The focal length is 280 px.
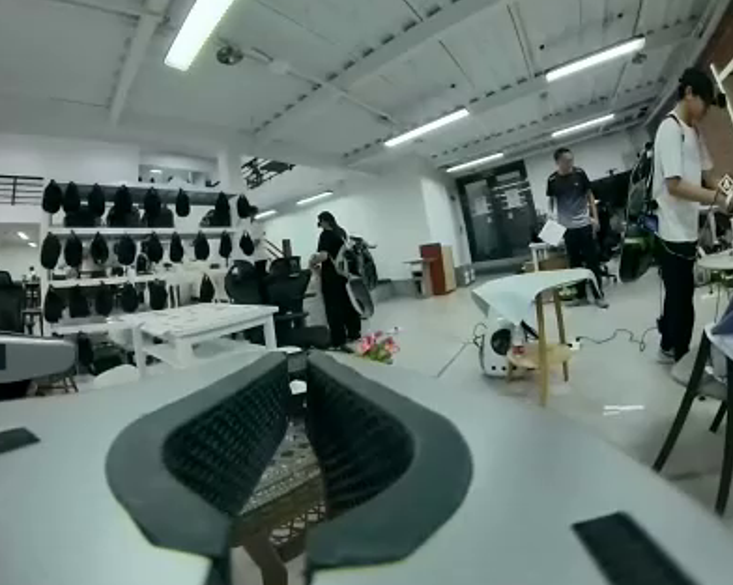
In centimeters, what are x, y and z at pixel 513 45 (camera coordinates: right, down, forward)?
(177.8, -245.5, 230.3)

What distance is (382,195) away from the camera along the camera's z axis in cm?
542.8

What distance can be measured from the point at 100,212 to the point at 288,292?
1795mm

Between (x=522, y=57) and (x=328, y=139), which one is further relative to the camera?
(x=328, y=139)

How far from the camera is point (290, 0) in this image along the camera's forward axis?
1.319 metres

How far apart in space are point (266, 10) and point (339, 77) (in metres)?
1.151

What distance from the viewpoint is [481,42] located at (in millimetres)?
2203

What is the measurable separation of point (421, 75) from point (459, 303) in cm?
328.1

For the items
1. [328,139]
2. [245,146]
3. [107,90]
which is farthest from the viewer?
[328,139]

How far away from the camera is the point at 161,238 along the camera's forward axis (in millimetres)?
2112

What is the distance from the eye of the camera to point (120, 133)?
199.6cm

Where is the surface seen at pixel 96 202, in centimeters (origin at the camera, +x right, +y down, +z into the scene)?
(-217.3, -61.7, 156.7)

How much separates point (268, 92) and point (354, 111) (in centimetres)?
126.5

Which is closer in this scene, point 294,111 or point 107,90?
point 107,90

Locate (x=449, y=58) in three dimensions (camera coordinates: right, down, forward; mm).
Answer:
(1054, -2395, 2451)

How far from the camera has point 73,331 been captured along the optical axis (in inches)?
60.34

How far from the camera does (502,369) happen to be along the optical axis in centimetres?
207.7

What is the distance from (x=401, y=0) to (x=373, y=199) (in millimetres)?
4023

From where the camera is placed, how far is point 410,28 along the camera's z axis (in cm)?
187.5

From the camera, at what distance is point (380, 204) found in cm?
550.5

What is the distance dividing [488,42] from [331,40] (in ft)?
5.497

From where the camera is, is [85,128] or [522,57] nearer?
[85,128]

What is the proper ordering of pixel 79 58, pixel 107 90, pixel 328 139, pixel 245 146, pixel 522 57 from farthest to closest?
pixel 328 139, pixel 245 146, pixel 522 57, pixel 107 90, pixel 79 58
